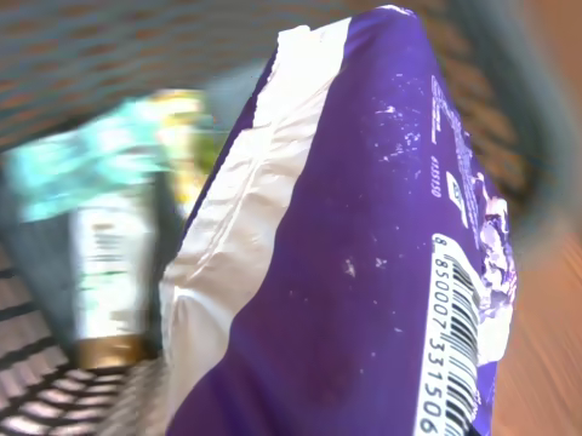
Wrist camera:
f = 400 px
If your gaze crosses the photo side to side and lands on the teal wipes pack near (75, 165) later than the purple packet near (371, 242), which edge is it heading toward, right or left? left
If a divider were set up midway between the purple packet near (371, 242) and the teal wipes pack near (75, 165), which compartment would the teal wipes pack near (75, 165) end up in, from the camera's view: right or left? left
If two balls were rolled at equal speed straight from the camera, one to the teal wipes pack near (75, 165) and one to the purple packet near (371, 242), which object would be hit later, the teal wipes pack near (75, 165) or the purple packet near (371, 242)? the teal wipes pack
